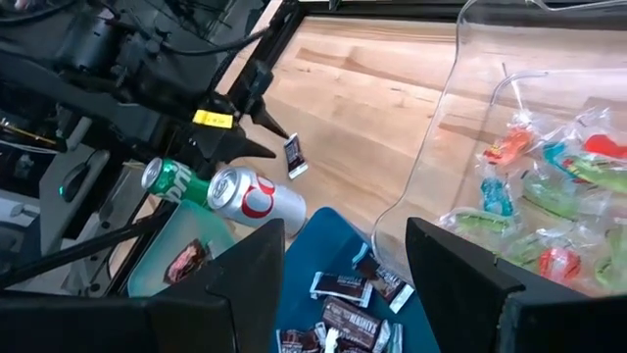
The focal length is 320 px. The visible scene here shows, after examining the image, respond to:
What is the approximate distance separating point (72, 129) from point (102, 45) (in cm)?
76.2

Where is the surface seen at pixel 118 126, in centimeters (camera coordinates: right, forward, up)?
(-35.2, 55.0, 8.7)

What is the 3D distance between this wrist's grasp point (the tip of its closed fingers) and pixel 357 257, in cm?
26.2

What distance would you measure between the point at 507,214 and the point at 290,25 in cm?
55.2

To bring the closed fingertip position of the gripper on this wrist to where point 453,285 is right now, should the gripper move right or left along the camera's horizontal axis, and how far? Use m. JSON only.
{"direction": "right", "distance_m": 0.021}

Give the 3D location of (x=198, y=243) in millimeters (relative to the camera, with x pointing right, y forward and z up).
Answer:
(-204, 534, -113)

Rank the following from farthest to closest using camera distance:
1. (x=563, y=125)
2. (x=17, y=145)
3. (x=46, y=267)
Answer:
1. (x=17, y=145)
2. (x=46, y=267)
3. (x=563, y=125)

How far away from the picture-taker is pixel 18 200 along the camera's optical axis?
2.803 metres

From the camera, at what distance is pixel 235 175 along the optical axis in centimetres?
36.8

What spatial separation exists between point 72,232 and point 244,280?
3.835ft

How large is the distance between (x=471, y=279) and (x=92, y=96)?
25.36 inches

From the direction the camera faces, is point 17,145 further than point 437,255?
Yes

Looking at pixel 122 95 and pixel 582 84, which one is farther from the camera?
pixel 122 95

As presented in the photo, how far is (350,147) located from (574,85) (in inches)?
9.75

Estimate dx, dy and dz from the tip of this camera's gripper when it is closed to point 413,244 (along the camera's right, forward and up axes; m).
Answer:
(0.019, -0.011, -0.002)

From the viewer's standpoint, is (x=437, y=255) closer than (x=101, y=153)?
Yes

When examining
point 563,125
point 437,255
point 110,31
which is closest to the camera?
point 437,255

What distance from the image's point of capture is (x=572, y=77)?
0.978 ft

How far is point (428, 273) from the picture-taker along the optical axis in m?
0.088

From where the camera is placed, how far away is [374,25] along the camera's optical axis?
50.4 centimetres

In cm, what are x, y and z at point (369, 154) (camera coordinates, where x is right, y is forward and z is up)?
(6.5, 41.3, 2.9)

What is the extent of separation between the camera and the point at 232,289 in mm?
61

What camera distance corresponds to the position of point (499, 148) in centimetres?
30.4

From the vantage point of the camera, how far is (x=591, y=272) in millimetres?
230

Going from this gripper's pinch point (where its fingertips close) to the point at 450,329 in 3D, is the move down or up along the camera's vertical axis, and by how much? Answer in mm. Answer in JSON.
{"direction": "down", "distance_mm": 19}

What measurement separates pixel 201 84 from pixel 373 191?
228mm

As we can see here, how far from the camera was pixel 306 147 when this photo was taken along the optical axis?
0.494 meters
